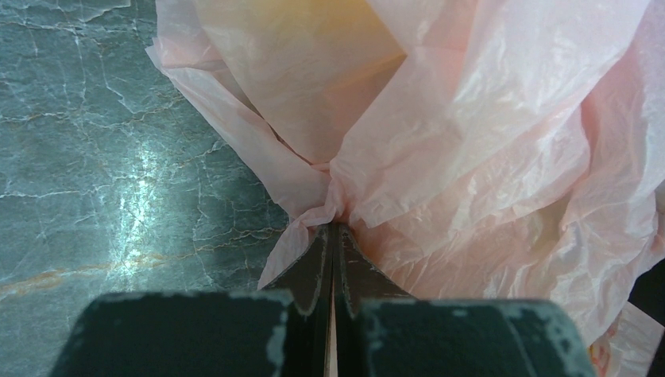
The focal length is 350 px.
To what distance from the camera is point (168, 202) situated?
132 mm

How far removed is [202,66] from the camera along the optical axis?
0.131 m

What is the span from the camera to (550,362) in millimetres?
29

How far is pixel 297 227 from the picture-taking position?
14.3 centimetres

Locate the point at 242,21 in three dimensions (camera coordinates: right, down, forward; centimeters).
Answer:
(-3.4, -6.3, 13.0)

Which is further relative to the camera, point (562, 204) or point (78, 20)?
point (562, 204)

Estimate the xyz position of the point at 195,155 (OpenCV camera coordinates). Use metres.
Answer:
(-0.053, -0.013, 0.133)

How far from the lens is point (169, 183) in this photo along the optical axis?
13.1 cm

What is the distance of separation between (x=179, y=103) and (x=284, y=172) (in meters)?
0.047

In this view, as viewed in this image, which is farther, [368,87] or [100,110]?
[368,87]

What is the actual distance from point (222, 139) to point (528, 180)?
127 mm

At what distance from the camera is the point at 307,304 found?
0.070 meters

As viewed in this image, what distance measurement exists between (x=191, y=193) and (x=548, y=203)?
15.2 centimetres

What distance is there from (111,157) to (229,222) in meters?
0.048

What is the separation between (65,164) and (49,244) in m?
0.029

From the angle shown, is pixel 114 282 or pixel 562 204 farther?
pixel 562 204

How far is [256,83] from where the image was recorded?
13.7 centimetres

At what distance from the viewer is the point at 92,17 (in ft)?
0.391

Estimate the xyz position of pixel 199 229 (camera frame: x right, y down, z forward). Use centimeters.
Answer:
(-5.2, 1.6, 13.6)

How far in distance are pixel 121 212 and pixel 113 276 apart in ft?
0.079

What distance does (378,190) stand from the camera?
137 millimetres
